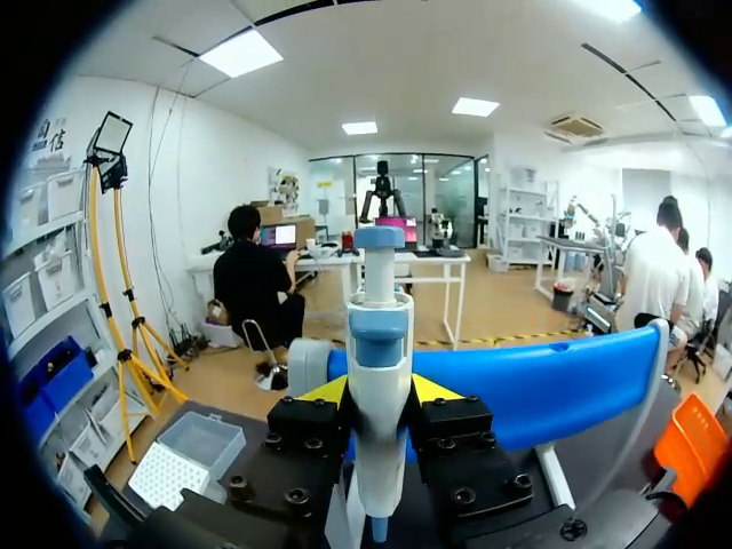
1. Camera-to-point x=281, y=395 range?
1.39m
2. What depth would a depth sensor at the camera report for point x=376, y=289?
0.09m
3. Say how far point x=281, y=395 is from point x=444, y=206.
5.21m
